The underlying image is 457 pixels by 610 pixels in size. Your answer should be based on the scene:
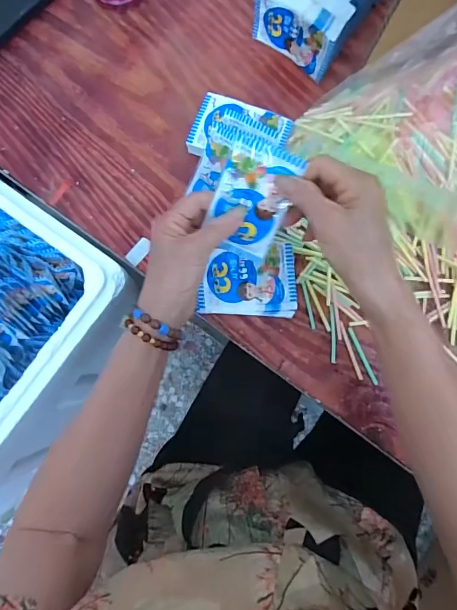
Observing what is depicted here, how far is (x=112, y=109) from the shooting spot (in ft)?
1.52

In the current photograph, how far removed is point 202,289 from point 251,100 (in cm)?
24.4

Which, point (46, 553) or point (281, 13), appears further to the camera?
point (281, 13)

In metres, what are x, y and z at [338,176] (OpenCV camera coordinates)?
(0.087, -0.102, 0.314)

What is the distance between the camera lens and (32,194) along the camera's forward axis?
44.7 centimetres

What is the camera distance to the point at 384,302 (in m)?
0.30

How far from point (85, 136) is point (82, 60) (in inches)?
4.07

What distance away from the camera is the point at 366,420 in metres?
0.43

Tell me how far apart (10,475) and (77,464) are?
0.21 metres

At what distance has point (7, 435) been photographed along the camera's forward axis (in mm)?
402

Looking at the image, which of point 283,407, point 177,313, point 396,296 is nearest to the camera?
point 396,296

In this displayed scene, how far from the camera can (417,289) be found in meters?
0.45

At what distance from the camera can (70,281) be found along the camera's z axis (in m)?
0.51

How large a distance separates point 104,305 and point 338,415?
272 mm

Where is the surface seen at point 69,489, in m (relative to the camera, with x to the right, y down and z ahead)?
(-0.130, 0.149, 0.328)

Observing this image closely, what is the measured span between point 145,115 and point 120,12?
0.15 metres

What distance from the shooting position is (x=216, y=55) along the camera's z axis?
47.1 cm

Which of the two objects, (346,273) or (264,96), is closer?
(346,273)

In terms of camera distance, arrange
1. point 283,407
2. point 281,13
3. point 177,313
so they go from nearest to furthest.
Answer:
point 177,313 < point 281,13 < point 283,407

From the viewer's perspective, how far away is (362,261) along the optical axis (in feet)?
0.99

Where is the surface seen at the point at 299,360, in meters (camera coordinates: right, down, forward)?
(0.076, 0.058, 0.436)

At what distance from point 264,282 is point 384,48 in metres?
0.26

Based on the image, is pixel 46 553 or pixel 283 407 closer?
pixel 46 553
